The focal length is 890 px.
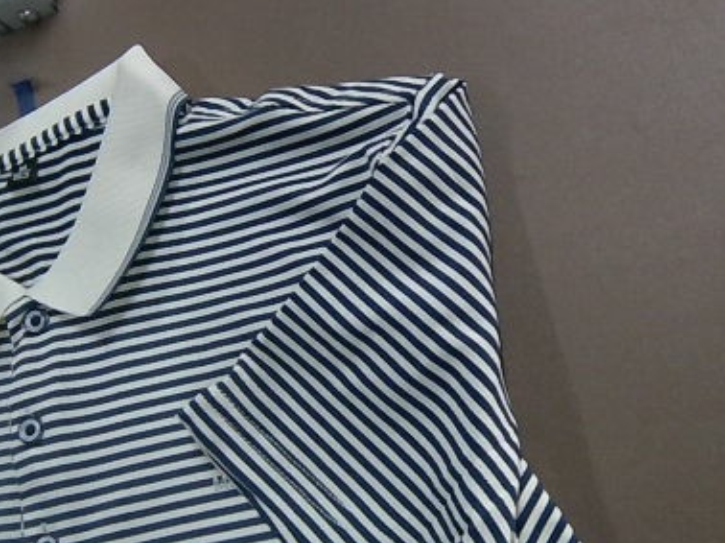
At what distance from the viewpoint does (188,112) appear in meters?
0.41

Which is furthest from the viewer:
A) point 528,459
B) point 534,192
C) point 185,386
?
point 185,386

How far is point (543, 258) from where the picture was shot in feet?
1.08

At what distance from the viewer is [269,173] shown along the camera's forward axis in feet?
1.27

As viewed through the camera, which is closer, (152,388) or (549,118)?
(549,118)

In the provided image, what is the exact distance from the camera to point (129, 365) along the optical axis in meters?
0.39

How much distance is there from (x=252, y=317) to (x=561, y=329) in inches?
5.02

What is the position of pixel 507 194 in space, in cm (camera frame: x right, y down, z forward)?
(5.7, -3.0, 34.4)

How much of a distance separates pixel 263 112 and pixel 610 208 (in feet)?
0.50

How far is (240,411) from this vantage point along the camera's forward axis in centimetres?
34.6

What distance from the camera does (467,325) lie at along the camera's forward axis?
1.034 ft

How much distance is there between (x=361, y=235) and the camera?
34.8cm

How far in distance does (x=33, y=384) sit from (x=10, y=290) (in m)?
0.05

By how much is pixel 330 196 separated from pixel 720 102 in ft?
0.51

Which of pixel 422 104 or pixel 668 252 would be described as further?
pixel 422 104

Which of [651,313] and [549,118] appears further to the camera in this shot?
[549,118]

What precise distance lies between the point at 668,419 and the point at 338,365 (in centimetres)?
12.3

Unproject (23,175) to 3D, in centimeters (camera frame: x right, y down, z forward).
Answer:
(-15.8, -4.5, 43.0)

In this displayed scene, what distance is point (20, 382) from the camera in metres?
0.40

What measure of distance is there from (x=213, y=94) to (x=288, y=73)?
0.125ft

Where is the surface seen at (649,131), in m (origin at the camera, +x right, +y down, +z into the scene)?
(0.108, -0.053, 0.329)

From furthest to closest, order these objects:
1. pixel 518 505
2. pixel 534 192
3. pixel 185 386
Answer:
1. pixel 185 386
2. pixel 534 192
3. pixel 518 505

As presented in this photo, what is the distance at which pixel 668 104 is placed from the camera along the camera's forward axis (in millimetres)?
328
